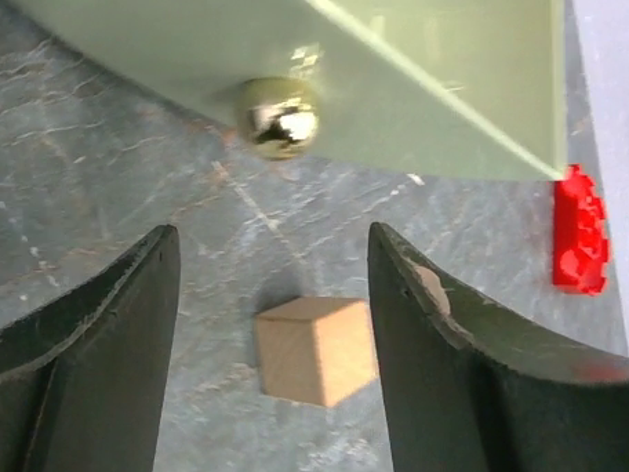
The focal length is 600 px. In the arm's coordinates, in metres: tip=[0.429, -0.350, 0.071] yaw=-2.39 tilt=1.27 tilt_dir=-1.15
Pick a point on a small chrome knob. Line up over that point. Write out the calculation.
Small chrome knob: at (276, 101)
Where the gripper would land: (144, 254)
Error right in the picture ≈ -0.006 m, ignoring height (the point only appears right of the landing spot because of the viewpoint)
Error up in the picture ≈ 0.033 m
Picture right, in the arm's axes = (cos(yaw), sin(yaw)) = (cos(-2.39), sin(-2.39)) = (-0.731, -0.683)
Picture up, in the arm's axes = (-sin(yaw), cos(yaw)) = (0.683, -0.731)
Move = error right × picture right + error up × picture up = -0.006 × (-0.731, -0.683) + 0.033 × (0.683, -0.731) = (0.027, -0.020) m
Target = tip + move = (0.429, -0.350) + (0.027, -0.020) = (0.456, -0.370) m
Distance to move = √(0.027² + (-0.020)²) = 0.034 m
Lined up before moving (within 0.02 m)? 0.034 ≥ 0.02, so no
